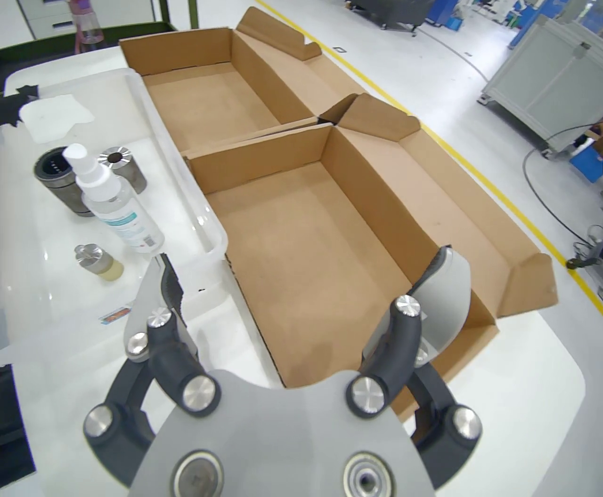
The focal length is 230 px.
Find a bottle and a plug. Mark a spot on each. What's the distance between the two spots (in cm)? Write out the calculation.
Bottle: pixel (118, 207), depth ≈ 19.4 cm
Plug: pixel (95, 262), depth ≈ 21.3 cm
Offset across the image ≈ 6.5 cm
Depth offset = 21.3 − 19.4 = 1.9 cm
Total distance = √(offset across the image² + depth offset²) = √(6.5² + 1.9²) = 6.8 cm
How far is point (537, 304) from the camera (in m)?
0.210
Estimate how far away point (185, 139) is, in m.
0.355
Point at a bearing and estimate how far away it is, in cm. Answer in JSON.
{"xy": [58, 182], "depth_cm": 22.1}
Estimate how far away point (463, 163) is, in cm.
154.8
